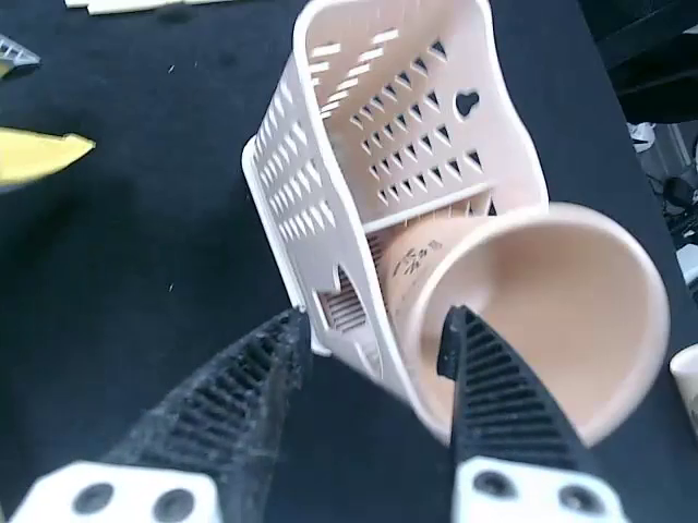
In camera coordinates, pixel [127, 192] has a depth of 294 mm.
Between pixel [433, 17] and the perforated plastic basket seen at [359, 163], the nearer to the camera turns out to be pixel [433, 17].
The table seen at [132, 251] appears at a camera distance of 292 mm.
